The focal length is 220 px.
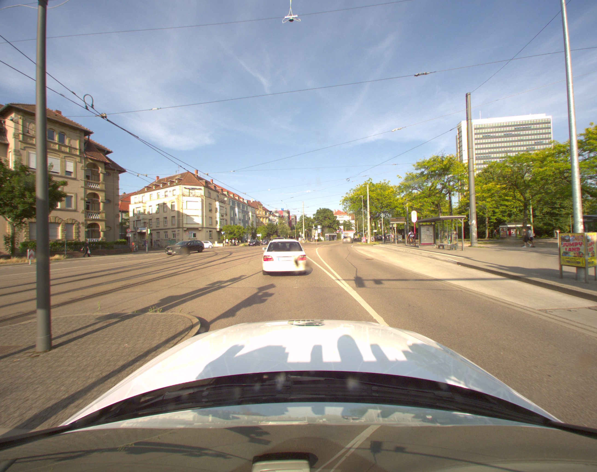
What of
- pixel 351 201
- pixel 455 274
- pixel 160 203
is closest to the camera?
pixel 455 274

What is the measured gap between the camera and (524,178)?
26471 millimetres

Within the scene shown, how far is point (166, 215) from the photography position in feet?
174

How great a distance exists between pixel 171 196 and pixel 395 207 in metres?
50.4

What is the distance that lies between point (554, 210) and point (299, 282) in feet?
186

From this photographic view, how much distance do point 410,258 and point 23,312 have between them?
1530 centimetres

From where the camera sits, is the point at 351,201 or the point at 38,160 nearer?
the point at 38,160

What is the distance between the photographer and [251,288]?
6.93 meters

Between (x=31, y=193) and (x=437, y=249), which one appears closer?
(x=437, y=249)

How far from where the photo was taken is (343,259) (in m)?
15.2

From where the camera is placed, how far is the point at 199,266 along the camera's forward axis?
1325 centimetres

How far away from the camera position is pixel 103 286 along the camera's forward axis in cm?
755

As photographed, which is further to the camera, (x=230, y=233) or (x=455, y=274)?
(x=230, y=233)

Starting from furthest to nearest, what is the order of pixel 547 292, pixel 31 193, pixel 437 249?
pixel 31 193
pixel 437 249
pixel 547 292

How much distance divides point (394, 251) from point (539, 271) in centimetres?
1244

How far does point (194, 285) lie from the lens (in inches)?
287

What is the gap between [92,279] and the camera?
29.8 feet

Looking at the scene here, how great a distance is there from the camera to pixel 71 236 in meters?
27.5

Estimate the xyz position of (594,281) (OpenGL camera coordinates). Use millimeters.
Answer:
(7538, -1194, -5766)

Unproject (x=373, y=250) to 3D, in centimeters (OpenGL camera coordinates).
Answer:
(693, -153, -2171)

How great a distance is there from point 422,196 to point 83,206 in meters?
42.4

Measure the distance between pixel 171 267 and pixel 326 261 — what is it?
8929mm

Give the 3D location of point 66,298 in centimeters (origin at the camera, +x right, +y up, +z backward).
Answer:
(-635, -169, -600)
